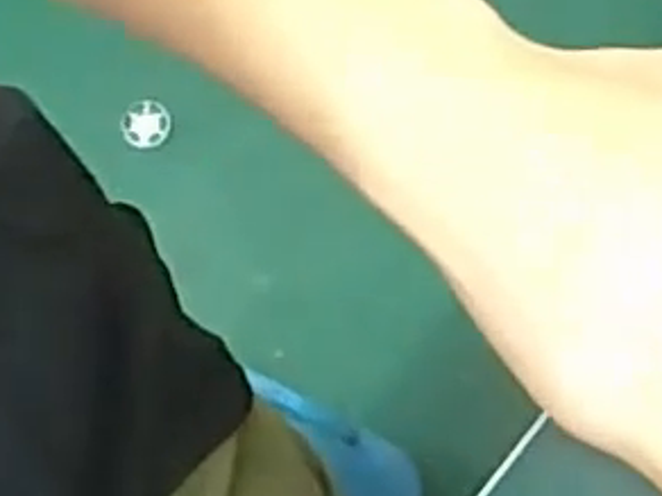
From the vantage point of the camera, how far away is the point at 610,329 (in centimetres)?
30.5

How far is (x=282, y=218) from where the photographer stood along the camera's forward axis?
3.898 ft

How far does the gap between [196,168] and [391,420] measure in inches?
11.21

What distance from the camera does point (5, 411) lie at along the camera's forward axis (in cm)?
39.4

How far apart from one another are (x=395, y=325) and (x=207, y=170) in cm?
21.8

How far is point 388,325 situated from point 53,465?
30.13 inches

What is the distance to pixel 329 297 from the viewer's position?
116.6cm

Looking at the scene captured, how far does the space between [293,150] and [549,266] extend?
90.1cm

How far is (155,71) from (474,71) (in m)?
0.912

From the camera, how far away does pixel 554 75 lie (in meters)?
0.320

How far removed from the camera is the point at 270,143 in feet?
3.948

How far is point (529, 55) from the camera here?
323mm

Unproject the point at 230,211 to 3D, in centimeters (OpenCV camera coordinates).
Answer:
(-8.7, -3.1, 119.2)

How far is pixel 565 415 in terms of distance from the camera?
30.7cm

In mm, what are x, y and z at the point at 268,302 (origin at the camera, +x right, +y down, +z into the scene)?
(-53, 47, 1173)

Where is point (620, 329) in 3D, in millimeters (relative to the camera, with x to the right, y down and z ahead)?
(67, 19, 305)

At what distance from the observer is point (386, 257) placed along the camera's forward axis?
1.170m

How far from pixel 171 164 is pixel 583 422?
36.64 inches
